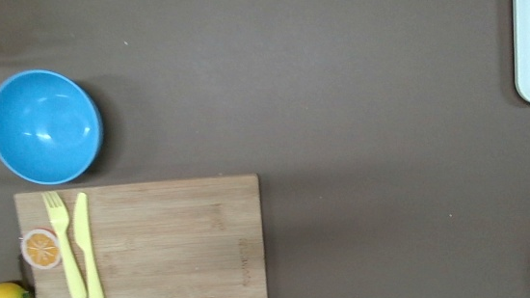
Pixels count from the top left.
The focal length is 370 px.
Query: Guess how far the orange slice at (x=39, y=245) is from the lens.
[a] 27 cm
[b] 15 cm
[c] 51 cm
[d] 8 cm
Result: c
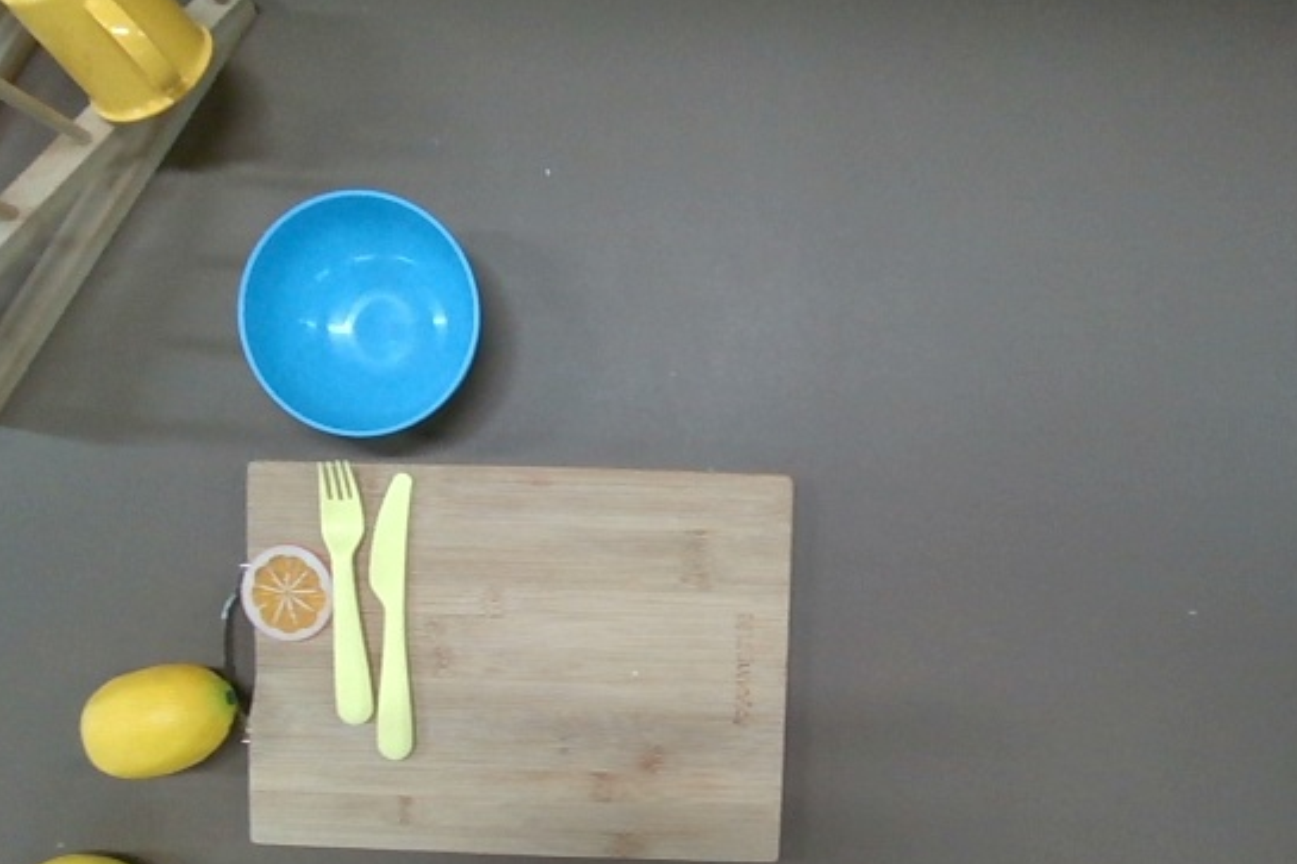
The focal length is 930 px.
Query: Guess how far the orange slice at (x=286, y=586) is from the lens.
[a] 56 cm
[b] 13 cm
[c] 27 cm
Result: a
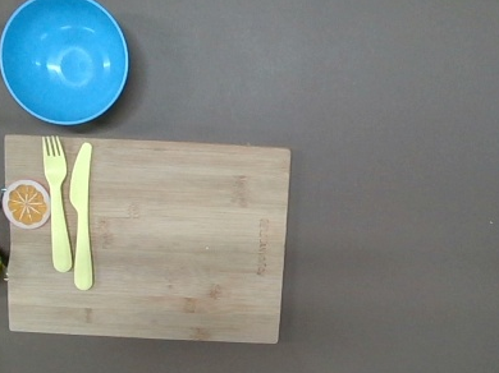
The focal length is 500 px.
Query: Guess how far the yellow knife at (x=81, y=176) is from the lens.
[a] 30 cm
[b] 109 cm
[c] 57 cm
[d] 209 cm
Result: c
